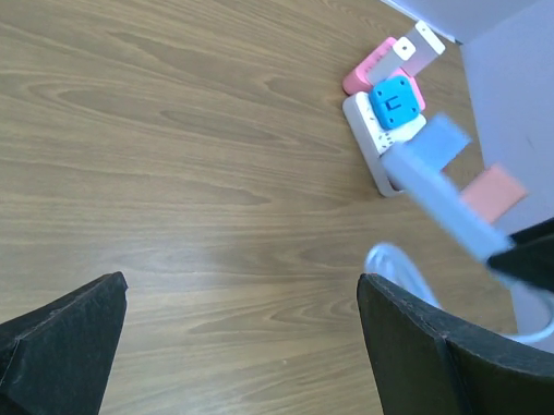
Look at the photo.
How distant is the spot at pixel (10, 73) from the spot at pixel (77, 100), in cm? They're about 5.4 centimeters apart.
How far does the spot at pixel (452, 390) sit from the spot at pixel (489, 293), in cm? They're about 76.7 centimeters apart.
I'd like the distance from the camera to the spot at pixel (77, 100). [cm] That's 37.3 centimeters.
